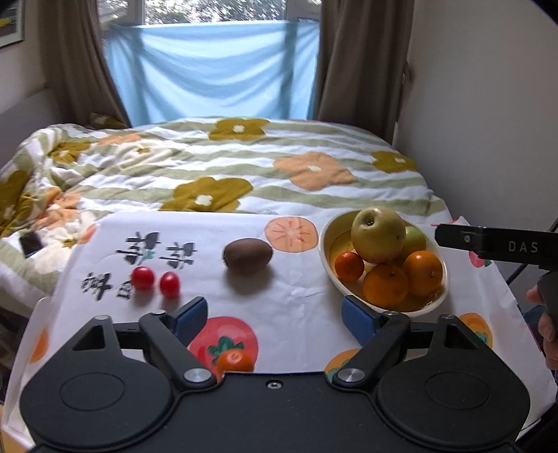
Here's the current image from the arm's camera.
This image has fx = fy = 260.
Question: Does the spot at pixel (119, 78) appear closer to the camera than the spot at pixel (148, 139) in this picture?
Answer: No

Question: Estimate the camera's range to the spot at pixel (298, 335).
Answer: 28.5 cm

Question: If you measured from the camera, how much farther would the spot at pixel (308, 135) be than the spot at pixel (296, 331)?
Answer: 83.6 cm

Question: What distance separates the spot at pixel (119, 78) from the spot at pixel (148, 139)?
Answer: 72.0 cm

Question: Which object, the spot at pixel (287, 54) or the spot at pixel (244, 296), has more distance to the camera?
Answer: The spot at pixel (287, 54)

